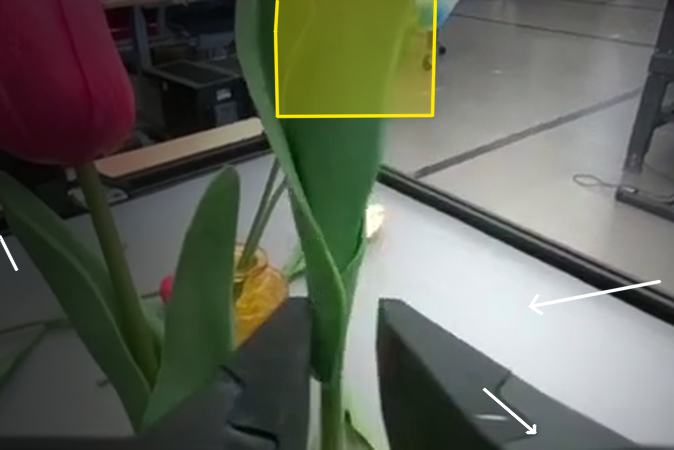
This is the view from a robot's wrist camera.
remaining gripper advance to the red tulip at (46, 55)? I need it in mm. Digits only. 8
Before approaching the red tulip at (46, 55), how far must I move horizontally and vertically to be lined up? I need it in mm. left by 54 / up by 47
